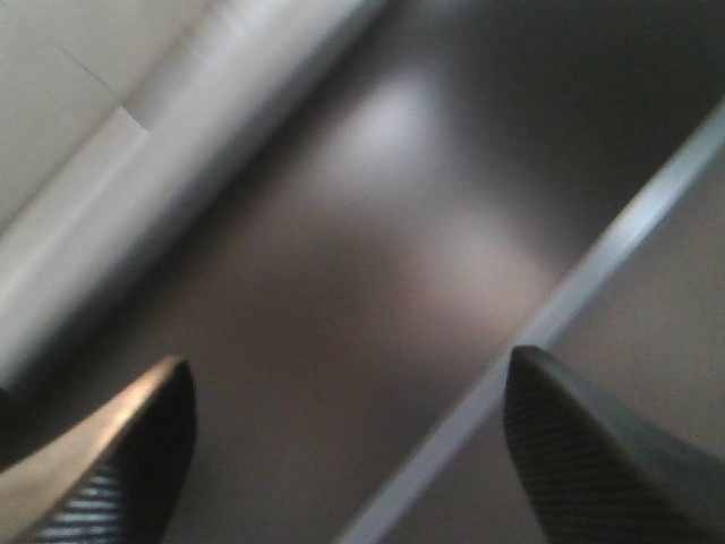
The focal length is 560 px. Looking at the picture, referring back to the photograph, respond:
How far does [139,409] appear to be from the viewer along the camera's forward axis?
92mm

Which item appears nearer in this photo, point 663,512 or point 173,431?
point 663,512

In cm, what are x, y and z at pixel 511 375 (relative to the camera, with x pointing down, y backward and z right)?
(2.7, -11.8, 3.4)

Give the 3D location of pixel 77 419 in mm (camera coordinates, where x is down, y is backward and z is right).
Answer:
(208, -680, -322)

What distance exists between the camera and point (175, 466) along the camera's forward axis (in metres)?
0.105

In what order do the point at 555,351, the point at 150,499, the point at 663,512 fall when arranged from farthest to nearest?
the point at 555,351
the point at 150,499
the point at 663,512

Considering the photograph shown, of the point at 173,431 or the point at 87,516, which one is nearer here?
the point at 87,516

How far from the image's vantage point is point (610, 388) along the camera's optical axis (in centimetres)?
41.9

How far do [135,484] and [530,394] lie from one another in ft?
0.232

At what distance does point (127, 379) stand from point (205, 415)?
15.5 cm

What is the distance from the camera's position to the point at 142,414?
92 mm

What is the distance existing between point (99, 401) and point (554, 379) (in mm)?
683

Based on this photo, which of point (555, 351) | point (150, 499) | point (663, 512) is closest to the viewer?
point (663, 512)

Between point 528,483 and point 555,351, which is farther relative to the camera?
point 555,351

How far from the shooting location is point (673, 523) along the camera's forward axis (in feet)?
0.207

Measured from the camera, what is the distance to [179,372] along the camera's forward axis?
0.107 meters

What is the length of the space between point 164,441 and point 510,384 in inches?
2.73

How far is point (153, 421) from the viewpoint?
9.5 cm

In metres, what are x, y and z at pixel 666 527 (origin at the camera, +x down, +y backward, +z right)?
(0.032, -0.064, 0.037)

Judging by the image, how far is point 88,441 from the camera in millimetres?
84

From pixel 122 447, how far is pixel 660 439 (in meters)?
0.078

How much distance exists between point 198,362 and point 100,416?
536 millimetres

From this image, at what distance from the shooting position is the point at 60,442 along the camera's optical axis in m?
0.082
